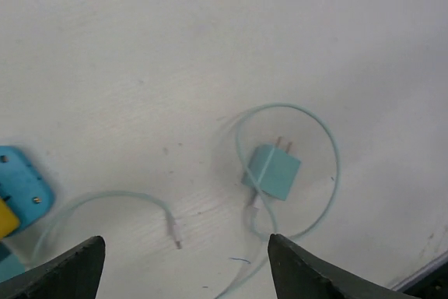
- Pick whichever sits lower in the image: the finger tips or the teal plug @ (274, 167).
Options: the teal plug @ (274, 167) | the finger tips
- the finger tips
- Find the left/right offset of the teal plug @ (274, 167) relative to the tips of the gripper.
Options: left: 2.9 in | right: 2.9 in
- right: 2.9 in
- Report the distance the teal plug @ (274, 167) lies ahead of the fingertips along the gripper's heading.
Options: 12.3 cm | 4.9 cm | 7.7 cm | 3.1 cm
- 12.3 cm
